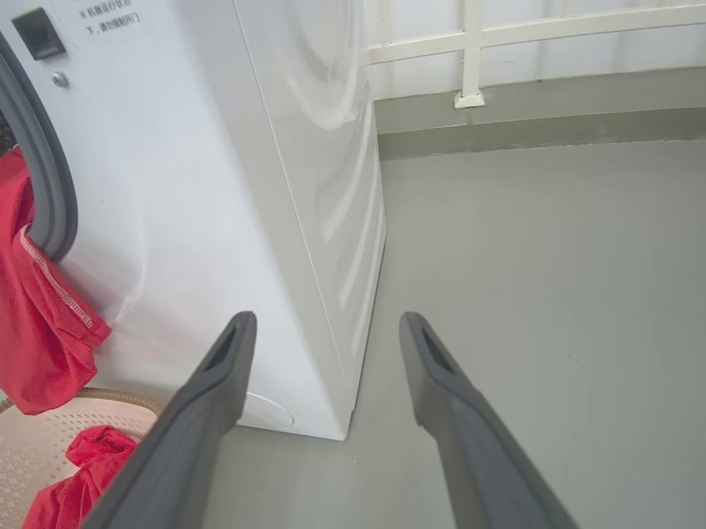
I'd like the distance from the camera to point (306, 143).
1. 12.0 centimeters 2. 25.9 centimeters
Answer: 2
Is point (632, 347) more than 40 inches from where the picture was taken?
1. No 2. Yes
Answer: 1
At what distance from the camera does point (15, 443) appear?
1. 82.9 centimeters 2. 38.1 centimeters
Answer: 2
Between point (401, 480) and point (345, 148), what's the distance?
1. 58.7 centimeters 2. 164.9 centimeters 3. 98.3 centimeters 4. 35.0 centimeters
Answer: 4
